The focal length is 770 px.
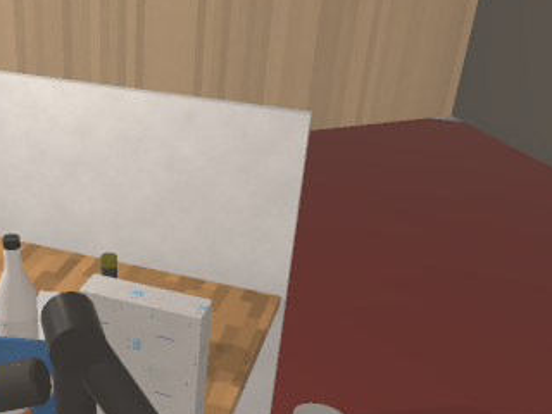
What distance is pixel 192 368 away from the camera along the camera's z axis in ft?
3.780

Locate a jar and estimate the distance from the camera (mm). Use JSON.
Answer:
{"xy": [2, 387], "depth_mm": 1153}

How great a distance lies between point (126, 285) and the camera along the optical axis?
1170 mm

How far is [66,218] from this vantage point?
1.809 meters

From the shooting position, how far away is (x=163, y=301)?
44.96 inches

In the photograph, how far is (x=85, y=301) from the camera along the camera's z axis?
3.018ft
